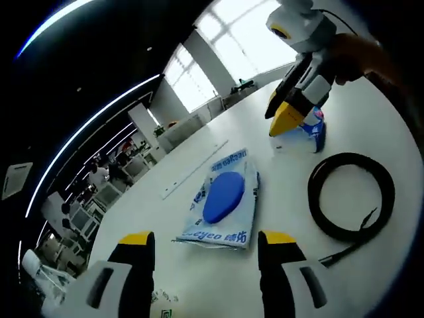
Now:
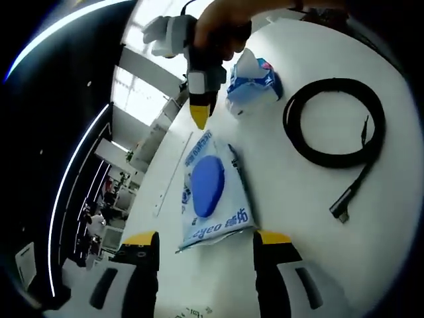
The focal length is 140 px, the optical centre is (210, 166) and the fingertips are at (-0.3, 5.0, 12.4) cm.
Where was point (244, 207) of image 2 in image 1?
[246, 231]
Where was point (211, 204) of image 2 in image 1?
[220, 215]
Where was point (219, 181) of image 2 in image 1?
[235, 199]
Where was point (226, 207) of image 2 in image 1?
[231, 224]
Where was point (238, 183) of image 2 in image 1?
[250, 210]
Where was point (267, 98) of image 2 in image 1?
[307, 147]
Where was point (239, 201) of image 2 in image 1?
[244, 224]
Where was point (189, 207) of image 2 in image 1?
[199, 207]
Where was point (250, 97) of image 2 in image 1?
[292, 138]
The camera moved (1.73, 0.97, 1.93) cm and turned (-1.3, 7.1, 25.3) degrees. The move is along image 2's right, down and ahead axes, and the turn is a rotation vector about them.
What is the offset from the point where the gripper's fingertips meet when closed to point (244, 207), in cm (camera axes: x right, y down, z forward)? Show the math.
In image 1: (246, 231)
Lens distortion: small
Without the rotation = (246, 231) rotated by (1.3, -7.1, -25.3) degrees = (251, 208)
Shift in x = 251 − 244 = 7 px, too small to triangulate
Depth by eye ≈ 13.9 cm
Right of the camera ≈ 3.6 cm
Down from the camera ≈ 4.2 cm
Offset = (right, down, depth) − fingertips = (3.6, 4.2, 13.9) − (-0.3, 5.0, 12.4) = (3.9, -0.8, 1.5) cm
If I closed now, would that point be between the fingertips? maybe
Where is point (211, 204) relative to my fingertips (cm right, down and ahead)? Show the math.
In image 1: (220, 215)
Lens distortion: too large to triangulate
Depth by eye ≈ 17.9 cm
Right of the camera = (x − centre x) × depth ÷ focal length = (211 − 210) × 17.9 ÷ 140 = 0.1 cm
Down from the camera = (y − centre y) × depth ÷ focal length = (204 − 166) × 17.9 ÷ 140 = 4.9 cm
Offset = (right, down, depth) − fingertips = (0.1, 4.9, 17.9) − (-0.3, 5.0, 12.4) = (0.4, -0.1, 5.5) cm
If I closed now, would that point be between the fingertips? no
